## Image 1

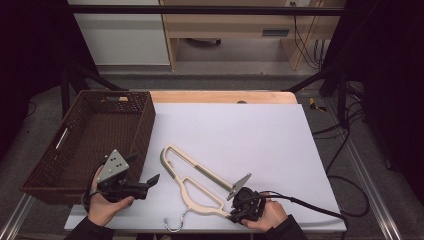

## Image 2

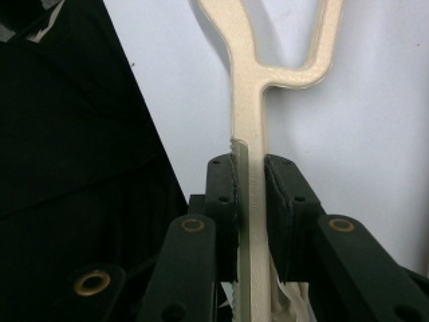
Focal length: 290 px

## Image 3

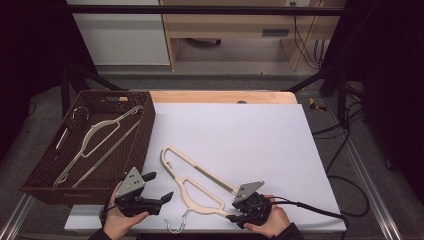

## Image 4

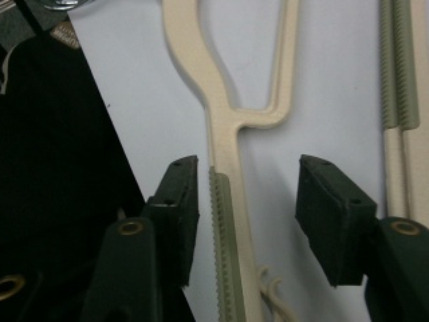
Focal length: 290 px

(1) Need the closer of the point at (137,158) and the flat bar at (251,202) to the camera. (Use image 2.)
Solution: The flat bar at (251,202)
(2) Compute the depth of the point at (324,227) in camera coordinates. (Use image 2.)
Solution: 66 mm
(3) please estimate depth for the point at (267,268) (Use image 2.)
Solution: 89 mm
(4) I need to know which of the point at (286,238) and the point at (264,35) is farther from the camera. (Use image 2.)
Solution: The point at (264,35)
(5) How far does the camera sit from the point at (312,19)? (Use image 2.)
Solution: 119 mm
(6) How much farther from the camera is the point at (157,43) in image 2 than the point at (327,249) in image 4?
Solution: 59 mm
